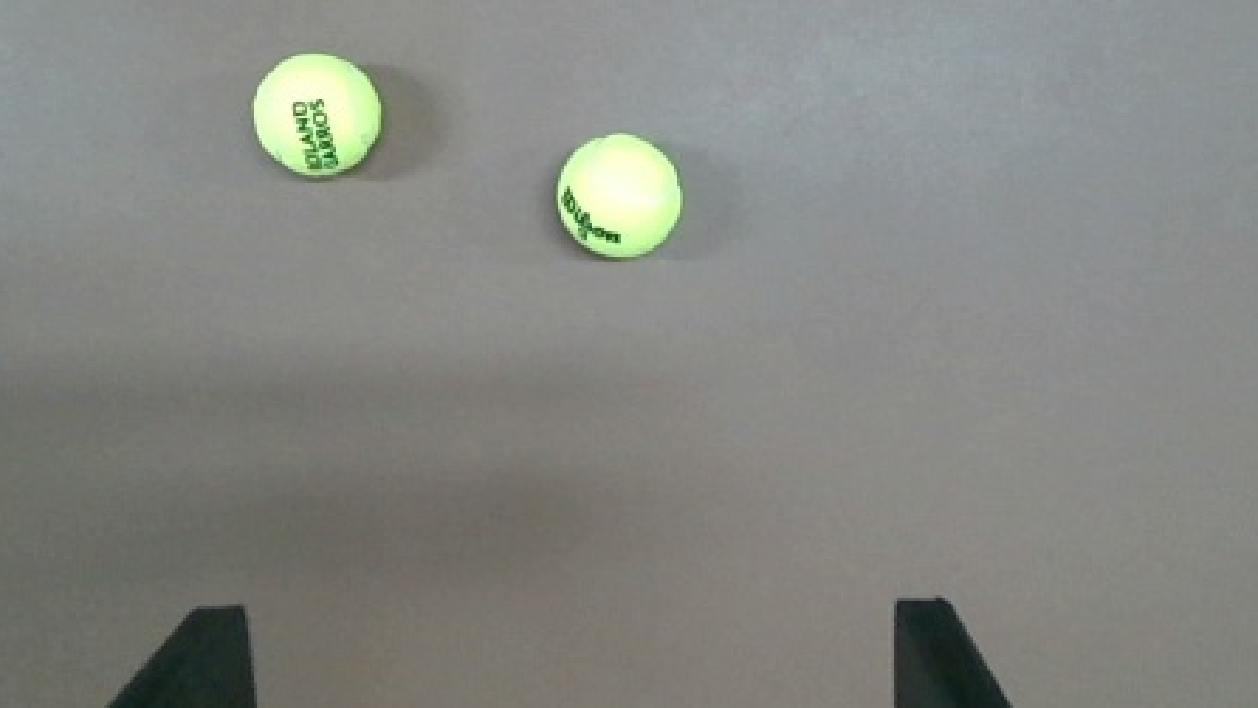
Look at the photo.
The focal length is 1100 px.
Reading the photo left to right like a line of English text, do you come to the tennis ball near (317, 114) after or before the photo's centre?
before

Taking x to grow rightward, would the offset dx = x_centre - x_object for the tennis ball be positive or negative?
positive

